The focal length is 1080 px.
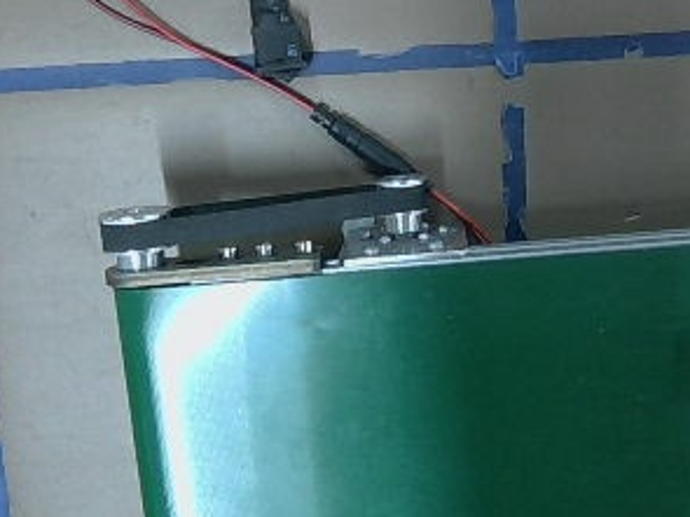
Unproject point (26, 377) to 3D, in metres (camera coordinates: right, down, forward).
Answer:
(-0.142, 0.053, 0.497)

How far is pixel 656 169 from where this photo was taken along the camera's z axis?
18.12 inches

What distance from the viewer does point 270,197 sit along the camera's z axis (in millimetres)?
429

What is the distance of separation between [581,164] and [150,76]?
0.616 feet

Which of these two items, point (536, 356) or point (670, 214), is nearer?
point (536, 356)

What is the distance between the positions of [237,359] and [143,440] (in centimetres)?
5.0

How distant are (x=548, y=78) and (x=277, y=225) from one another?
134mm

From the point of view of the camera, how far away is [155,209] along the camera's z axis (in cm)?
41.8

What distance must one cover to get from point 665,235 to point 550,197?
0.070 metres

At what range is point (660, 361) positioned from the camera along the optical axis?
40.5cm

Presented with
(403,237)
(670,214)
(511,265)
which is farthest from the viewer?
(670,214)

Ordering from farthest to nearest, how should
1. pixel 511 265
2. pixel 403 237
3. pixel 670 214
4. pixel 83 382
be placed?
pixel 83 382
pixel 670 214
pixel 403 237
pixel 511 265

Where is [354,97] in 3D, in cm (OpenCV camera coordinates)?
(0.4, -6.9, 46.1)

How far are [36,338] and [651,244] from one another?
10.68 inches

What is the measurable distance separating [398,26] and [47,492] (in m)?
0.265

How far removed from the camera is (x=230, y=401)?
417 mm

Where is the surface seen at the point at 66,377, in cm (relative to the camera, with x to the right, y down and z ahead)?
(-12.4, 5.3, 49.6)

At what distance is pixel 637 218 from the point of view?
0.465 m

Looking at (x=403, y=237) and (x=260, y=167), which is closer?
(x=403, y=237)

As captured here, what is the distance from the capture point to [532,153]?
462mm

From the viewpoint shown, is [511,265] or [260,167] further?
[260,167]

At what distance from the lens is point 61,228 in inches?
18.92

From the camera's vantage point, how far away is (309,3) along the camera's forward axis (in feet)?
1.487
